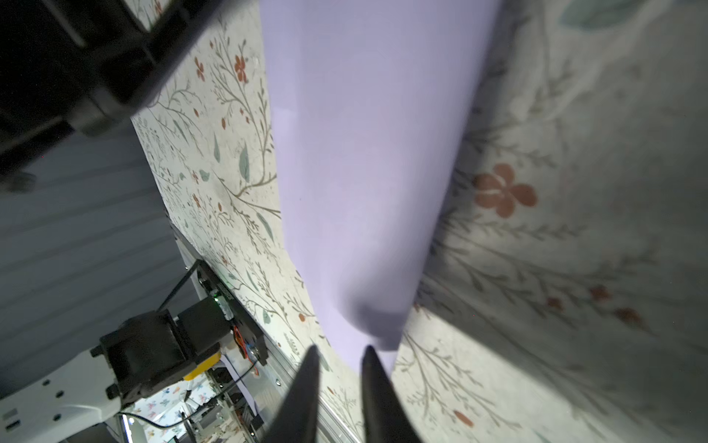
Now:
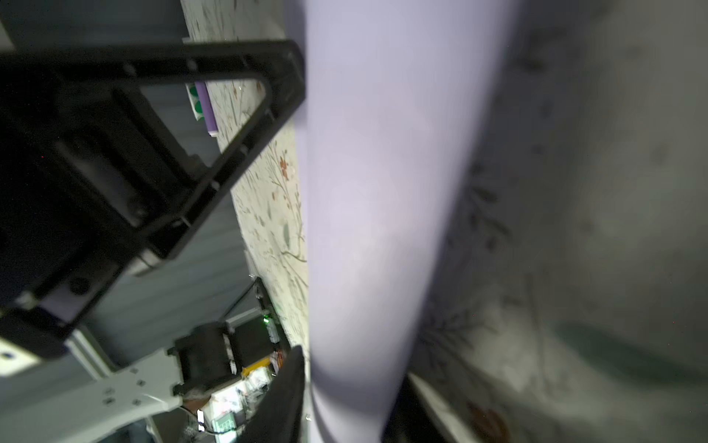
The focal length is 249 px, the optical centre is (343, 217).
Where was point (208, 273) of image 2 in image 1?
[130, 273]
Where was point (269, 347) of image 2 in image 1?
[225, 327]
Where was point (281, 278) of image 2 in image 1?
[235, 233]
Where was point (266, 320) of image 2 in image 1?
[215, 299]
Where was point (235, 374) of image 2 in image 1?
[188, 361]
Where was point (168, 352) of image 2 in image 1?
[93, 353]
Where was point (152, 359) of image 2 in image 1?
[71, 365]
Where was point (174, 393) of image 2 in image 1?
[110, 396]
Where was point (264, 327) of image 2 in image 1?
[215, 305]
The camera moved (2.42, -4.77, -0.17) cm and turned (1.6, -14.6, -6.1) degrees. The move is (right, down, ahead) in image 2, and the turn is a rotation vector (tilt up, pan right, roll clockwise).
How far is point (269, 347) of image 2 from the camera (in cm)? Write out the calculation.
Same point in image 1: (225, 327)
Lens distortion: small, but non-square pixels can throw off triangulation
Depth ≈ 37.9 cm
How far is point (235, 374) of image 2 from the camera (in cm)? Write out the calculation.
Same point in image 1: (188, 361)
Lens distortion: small, but non-square pixels can throw off triangulation
Depth ≈ 34.6 cm
